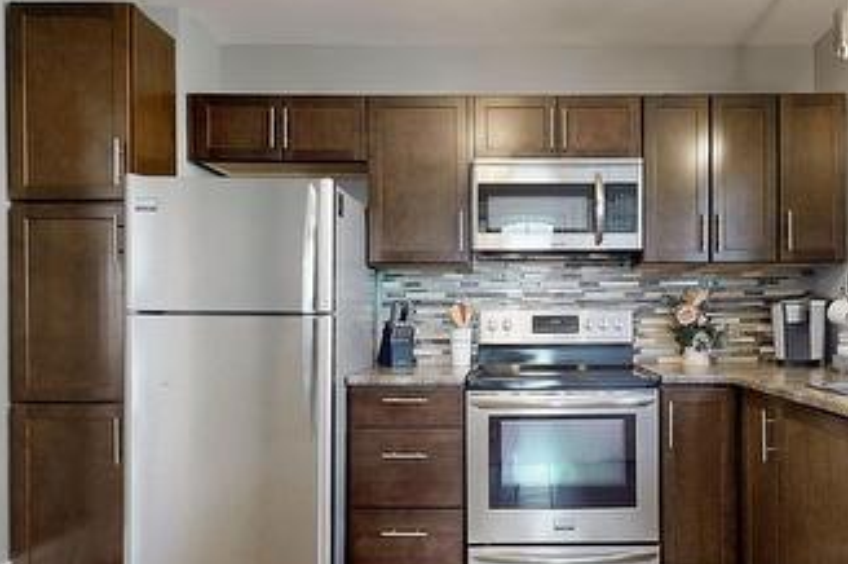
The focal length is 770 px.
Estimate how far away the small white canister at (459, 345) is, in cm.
349.5
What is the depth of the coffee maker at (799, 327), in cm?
333.0
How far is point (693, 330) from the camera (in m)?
3.488
